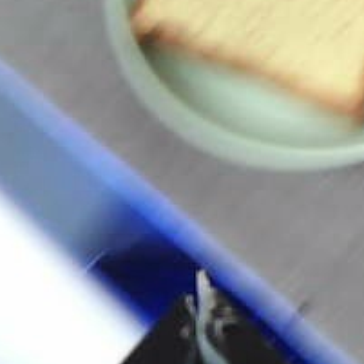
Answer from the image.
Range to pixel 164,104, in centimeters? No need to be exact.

Estimated at 36 centimeters.

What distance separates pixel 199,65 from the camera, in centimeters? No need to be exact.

Pixel 199,65 sits about 37 centimeters away.

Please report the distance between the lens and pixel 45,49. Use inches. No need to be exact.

16 inches from the camera.

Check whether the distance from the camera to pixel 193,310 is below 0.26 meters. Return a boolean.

true

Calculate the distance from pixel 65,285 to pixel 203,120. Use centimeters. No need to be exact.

I get 10 centimeters.

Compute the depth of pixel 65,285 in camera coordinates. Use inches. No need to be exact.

Its depth is about 15 inches.

